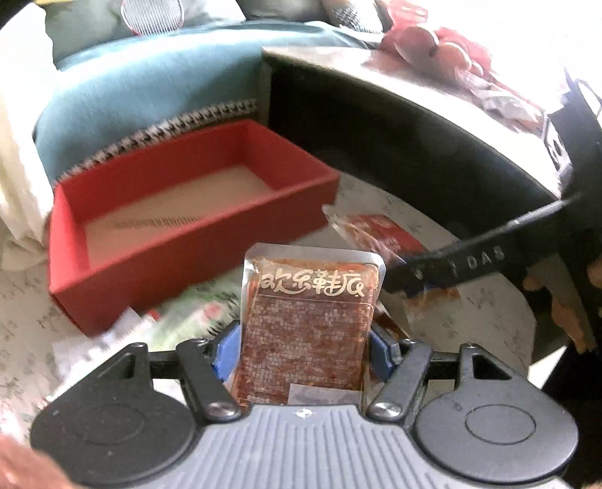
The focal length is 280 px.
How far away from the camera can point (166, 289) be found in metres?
0.225

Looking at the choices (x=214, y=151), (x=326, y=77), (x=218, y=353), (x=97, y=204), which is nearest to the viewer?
(x=218, y=353)

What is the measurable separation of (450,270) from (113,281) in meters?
0.230

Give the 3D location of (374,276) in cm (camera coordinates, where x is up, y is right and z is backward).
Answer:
(-0.8, 3.7, -14.4)

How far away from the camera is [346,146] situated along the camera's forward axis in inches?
14.85

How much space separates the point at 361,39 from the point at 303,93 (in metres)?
0.433

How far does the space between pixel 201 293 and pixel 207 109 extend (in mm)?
263

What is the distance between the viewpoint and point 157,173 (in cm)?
31.8

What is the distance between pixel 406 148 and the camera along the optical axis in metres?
0.314

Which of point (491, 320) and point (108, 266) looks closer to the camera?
point (108, 266)

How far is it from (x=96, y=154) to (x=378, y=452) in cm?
37.0

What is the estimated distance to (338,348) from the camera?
0.129m

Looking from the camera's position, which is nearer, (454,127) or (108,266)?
(108,266)

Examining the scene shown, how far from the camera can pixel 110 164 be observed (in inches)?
10.47

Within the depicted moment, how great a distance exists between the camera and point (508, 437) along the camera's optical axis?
0.040 meters

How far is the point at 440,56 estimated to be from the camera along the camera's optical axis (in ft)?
1.272

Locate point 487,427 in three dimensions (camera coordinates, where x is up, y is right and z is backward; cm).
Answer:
(-3.8, 4.2, -4.6)

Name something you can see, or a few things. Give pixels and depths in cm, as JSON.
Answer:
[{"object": "open red box", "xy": [196, 248], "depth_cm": 21.8}]
